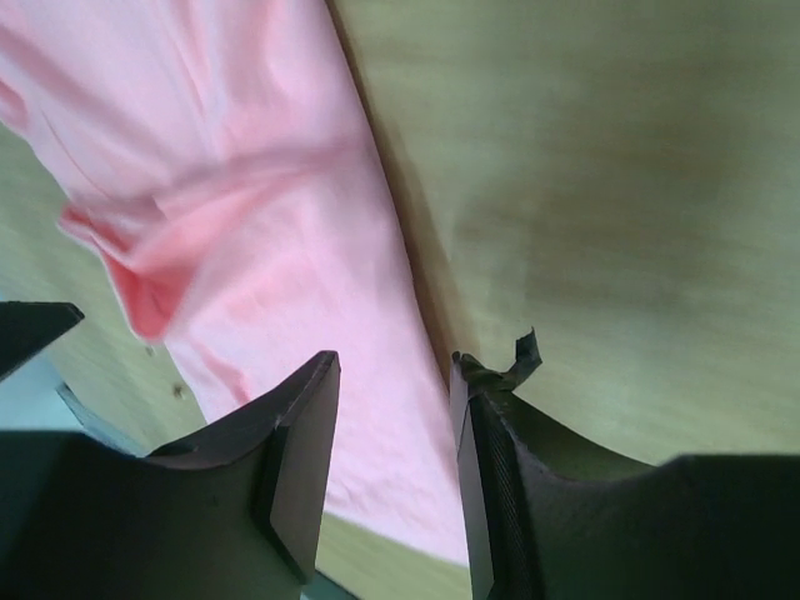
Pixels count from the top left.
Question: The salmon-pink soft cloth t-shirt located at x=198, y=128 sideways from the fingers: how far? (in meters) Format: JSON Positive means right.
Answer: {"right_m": -0.071}

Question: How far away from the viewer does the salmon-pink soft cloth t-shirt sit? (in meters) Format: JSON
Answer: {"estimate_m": 0.174}

